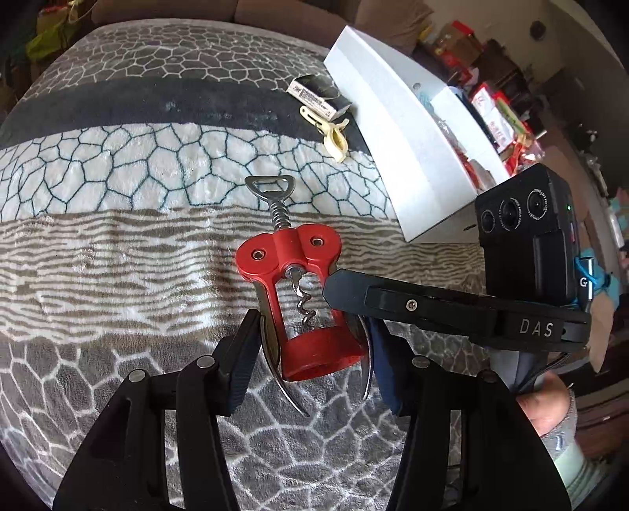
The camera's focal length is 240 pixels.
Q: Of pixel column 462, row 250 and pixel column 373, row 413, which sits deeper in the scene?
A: Pixel column 462, row 250
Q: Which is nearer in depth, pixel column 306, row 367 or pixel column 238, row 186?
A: Pixel column 306, row 367
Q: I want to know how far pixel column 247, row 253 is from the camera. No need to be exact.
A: 0.13 metres
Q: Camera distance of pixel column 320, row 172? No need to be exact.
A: 0.23 metres
